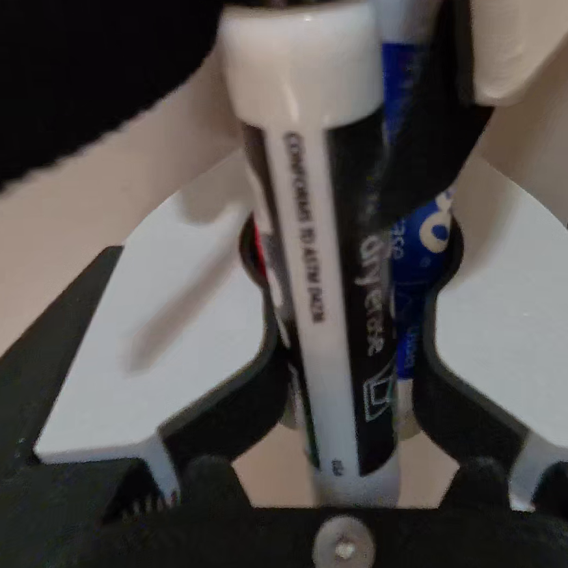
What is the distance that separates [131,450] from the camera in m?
0.070

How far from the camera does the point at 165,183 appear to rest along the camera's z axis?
173 millimetres

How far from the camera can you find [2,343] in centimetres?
19.4

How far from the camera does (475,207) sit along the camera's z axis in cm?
10.0

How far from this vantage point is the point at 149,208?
0.578ft

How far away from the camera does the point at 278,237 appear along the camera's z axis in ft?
0.215

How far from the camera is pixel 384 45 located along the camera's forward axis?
5.8cm
